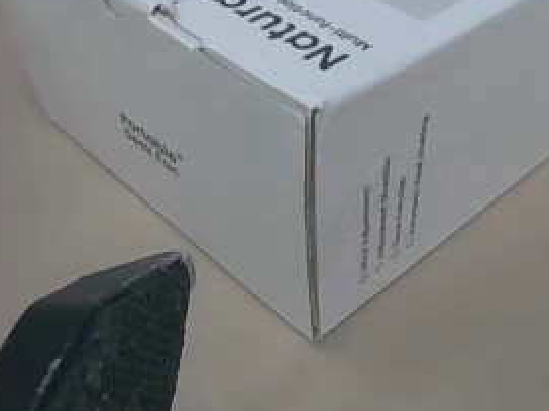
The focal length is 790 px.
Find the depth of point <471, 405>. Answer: Approx. 219 millimetres
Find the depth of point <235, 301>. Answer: Approx. 251 millimetres
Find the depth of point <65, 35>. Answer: Approx. 258 millimetres
